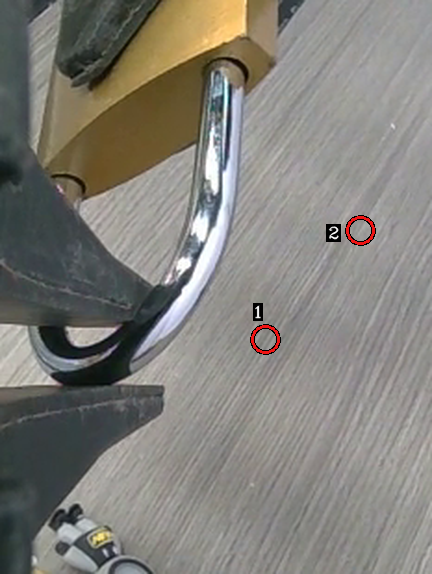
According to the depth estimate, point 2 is 389 millimeters from the camera.
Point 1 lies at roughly 346 millimeters from the camera.
